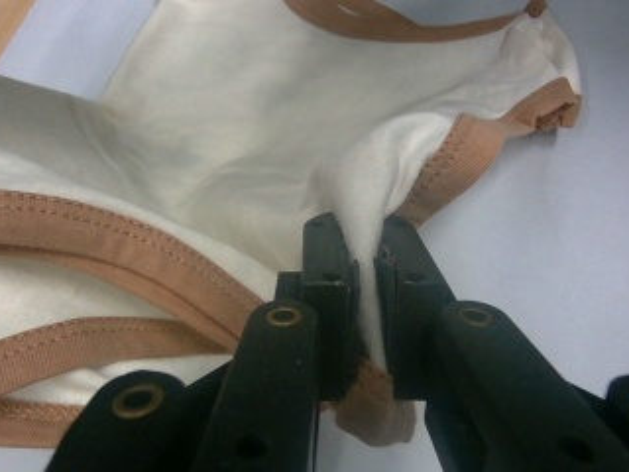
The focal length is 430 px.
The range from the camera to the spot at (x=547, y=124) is 16.2 centimeters.
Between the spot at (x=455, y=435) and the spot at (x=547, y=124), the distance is 13.9 centimeters.
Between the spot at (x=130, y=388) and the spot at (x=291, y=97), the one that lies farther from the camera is the spot at (x=291, y=97).
